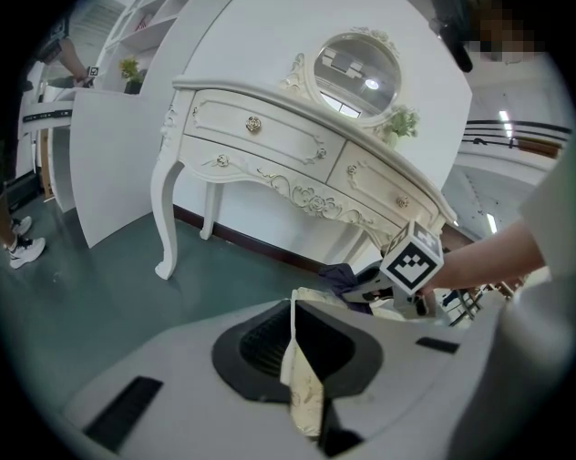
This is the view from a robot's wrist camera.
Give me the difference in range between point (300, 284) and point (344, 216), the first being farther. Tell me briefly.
Close to 51.1 cm.
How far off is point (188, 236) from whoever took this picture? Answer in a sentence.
It's roughly 78.0 cm from the lens.
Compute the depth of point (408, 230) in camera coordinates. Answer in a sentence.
That's 15.0 cm.
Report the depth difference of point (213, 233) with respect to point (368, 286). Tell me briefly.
67.4 cm more distance.
